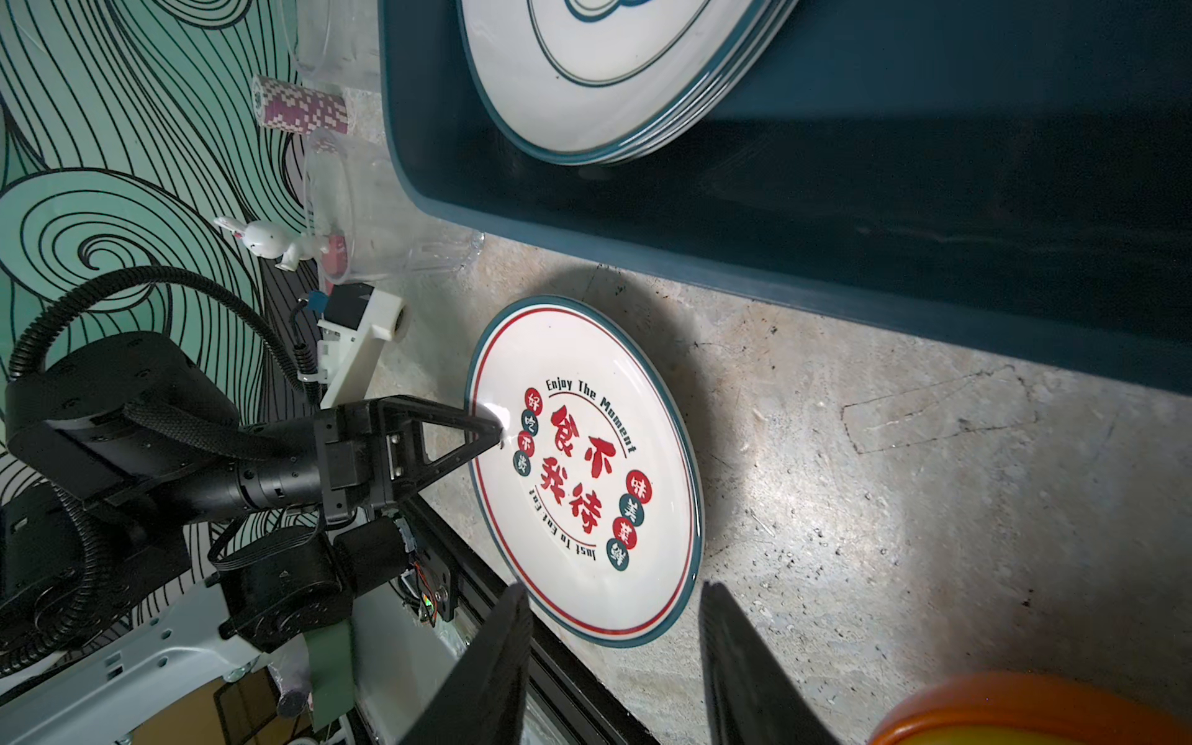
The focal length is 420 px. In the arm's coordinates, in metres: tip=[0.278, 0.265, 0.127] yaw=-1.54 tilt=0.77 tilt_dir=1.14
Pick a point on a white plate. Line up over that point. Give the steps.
White plate: at (577, 84)
Going straight down, the gripper lands at: (787, 454)
Gap right in the image ≈ -0.087 m
Gap up in the image ≈ 0.153 m
Image right, in the arm's axes = (cos(yaw), sin(yaw)) = (cos(-1.54), sin(-1.54)) = (0.031, -1.000)
Image up, in the arm's axes = (-sin(yaw), cos(yaw)) = (1.000, 0.031)
Move = gap right * image right + gap up * image up = -0.087 * (0.031, -1.000) + 0.153 * (1.000, 0.031) = (0.150, 0.092) m
Target = tip + move = (0.278, 0.265) + (0.150, 0.092) = (0.428, 0.357) m
Length of the move = sqrt(0.150^2 + 0.092^2) = 0.176 m
Already lined up (within 0.02 m)? 0.176 >= 0.02, so no
